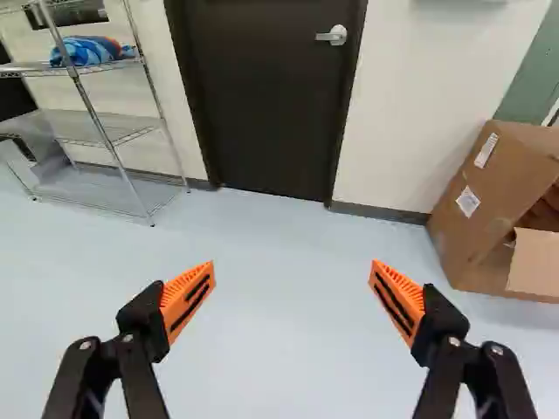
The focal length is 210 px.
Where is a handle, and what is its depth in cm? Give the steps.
Location: (332, 37)
Edges: (315, 35), (347, 35)
Size in the image = 347 - 315 = 32 px
Real size ~ 14.3 cm
Distance from the camera = focal length * real size / size in the image = 210 * 14.3 / 32 = 93.8 cm
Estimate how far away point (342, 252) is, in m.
1.19
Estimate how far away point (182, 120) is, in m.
1.37
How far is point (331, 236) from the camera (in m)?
1.29
